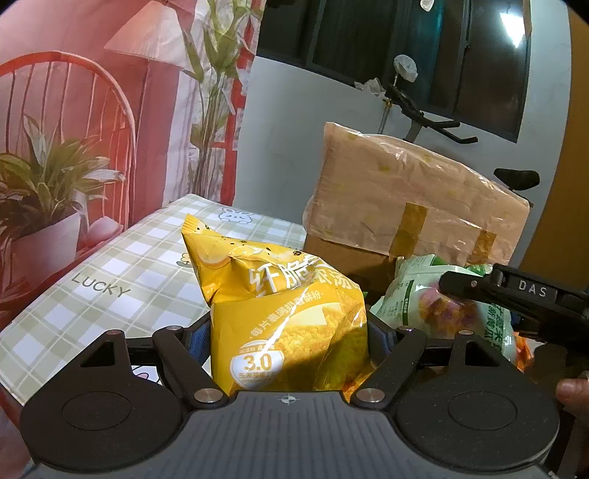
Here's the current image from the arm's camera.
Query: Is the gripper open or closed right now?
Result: It is partly closed, with its two fingers around a bag.
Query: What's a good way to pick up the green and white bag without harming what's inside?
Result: Grip it lightly by its crimped edge and lift slowly so the contents don't get crushed.
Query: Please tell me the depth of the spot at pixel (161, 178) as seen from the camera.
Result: 56cm
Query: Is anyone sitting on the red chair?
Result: No, nobody is.
